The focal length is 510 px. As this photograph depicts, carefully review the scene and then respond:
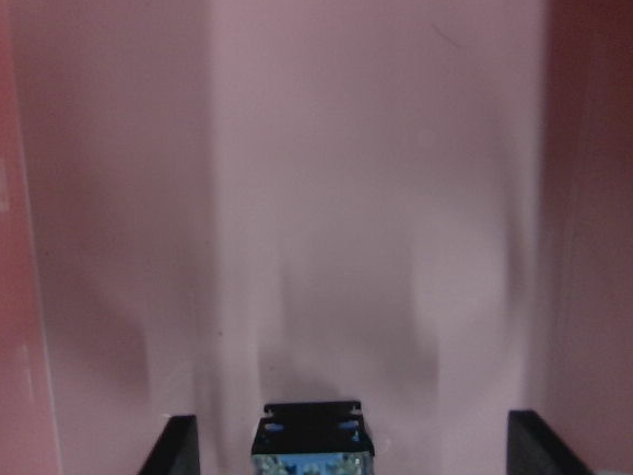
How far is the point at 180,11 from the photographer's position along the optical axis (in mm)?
145

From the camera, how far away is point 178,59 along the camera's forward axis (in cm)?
14.8

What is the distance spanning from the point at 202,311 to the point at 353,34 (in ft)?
0.31

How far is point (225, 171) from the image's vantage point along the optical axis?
15.4cm

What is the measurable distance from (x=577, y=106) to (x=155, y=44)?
0.408 feet

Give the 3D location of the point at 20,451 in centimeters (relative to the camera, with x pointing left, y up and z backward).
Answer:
(10.1, -7.3, -17.1)

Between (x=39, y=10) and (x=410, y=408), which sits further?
(x=410, y=408)

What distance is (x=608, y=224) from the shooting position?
15.6cm

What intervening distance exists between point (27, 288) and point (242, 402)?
78 mm

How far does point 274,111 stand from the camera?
0.15 m

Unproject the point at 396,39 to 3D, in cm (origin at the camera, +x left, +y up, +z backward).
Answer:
(-2.3, 5.7, -14.7)

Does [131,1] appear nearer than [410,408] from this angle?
Yes

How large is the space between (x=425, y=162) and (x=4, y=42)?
0.13 metres

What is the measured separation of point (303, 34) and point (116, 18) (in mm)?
54

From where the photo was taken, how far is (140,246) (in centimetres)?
15.8

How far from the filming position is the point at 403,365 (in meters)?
0.16

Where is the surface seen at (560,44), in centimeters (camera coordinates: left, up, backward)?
(-7.0, 5.5, -14.6)

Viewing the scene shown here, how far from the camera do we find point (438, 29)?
0.15 meters

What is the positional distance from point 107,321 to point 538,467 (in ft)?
0.43

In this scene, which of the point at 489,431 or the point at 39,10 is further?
the point at 489,431

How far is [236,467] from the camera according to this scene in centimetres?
17.2
